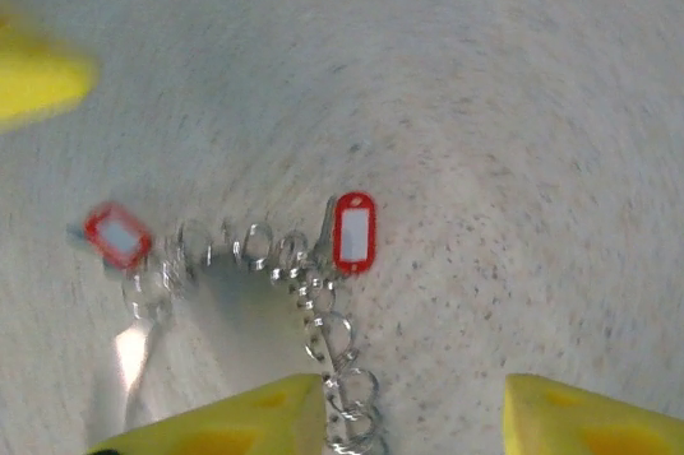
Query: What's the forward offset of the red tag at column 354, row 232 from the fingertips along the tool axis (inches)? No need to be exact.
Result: Roughly 7 inches
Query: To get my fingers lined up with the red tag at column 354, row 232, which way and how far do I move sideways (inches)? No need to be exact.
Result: 1 inch to the left
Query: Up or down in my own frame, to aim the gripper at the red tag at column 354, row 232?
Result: Down
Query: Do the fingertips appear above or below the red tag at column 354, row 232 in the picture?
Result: Below
